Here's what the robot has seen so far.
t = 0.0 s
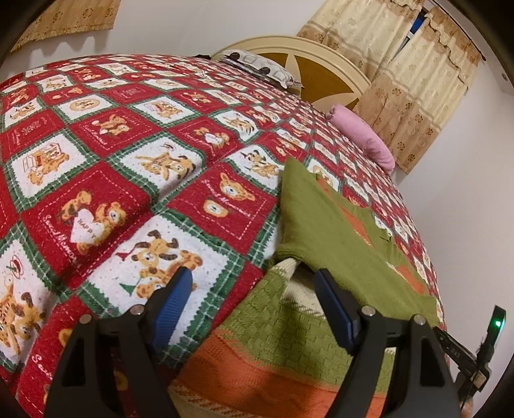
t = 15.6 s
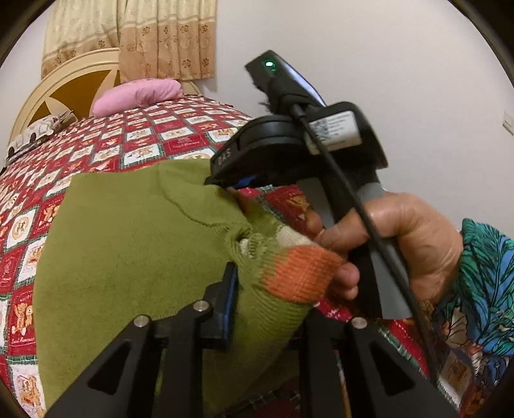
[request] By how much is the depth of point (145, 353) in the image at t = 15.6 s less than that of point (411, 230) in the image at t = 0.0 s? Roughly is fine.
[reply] 48cm
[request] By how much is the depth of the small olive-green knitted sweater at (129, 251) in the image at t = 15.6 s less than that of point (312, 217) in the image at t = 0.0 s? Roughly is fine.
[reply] 5cm
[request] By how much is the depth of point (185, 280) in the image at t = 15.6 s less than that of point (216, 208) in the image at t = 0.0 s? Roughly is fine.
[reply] 4cm
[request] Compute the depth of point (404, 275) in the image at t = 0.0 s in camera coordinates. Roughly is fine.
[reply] 27cm
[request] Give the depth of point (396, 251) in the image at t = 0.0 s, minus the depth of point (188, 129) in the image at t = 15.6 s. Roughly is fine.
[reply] -16cm
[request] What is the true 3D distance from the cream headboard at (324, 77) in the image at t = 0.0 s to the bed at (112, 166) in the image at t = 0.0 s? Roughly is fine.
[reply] 166cm
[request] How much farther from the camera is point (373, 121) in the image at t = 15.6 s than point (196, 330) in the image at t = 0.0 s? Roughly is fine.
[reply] 79cm
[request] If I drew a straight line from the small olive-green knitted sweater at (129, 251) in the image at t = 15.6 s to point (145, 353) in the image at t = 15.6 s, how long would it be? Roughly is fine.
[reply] 11cm
